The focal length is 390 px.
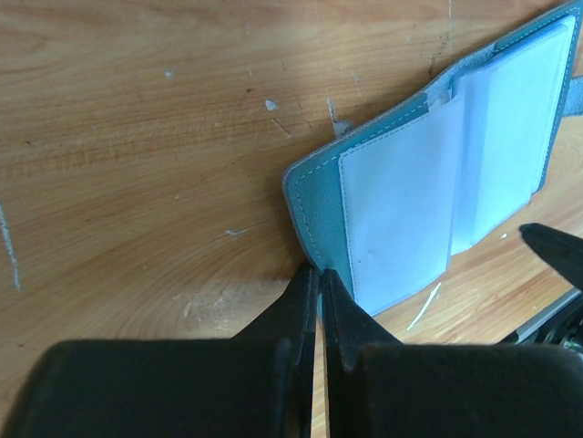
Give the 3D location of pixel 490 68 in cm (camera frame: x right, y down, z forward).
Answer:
(7.6, -5.7, 14.3)

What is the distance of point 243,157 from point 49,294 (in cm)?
6.0

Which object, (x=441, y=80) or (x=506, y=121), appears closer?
(x=441, y=80)

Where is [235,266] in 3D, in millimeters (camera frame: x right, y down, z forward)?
(-18, 16, 131)

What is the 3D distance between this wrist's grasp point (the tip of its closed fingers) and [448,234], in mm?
69

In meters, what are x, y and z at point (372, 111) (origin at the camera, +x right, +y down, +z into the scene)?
(0.027, -0.036, 0.131)

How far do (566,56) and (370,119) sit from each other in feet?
0.359

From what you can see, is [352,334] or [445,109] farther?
[445,109]

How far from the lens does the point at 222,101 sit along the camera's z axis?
10.3 cm

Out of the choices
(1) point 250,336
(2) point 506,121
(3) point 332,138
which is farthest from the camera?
(2) point 506,121

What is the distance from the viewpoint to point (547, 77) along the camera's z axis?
165mm

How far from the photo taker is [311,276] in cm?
12.8

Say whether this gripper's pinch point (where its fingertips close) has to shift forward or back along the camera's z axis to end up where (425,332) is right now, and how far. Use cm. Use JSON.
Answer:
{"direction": "forward", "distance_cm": 9.2}

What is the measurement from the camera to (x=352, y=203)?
5.28 inches

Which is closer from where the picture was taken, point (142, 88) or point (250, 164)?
point (142, 88)

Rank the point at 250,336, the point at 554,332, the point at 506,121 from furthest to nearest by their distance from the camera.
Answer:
the point at 554,332
the point at 506,121
the point at 250,336

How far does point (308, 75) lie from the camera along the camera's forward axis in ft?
0.367

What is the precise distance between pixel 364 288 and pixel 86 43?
4.93 inches

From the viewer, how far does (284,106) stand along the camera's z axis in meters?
0.113

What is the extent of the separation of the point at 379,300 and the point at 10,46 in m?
0.149

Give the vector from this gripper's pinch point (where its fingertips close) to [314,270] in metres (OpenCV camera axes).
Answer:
(-0.004, -0.002, -0.013)

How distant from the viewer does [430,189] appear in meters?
0.153

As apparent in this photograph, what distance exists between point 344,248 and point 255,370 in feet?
0.368

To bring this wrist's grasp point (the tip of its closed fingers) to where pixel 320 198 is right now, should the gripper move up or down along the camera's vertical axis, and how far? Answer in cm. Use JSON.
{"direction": "up", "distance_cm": 2.7}

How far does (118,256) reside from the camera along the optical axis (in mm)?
108

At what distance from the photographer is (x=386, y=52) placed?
0.123m

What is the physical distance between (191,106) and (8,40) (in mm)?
36
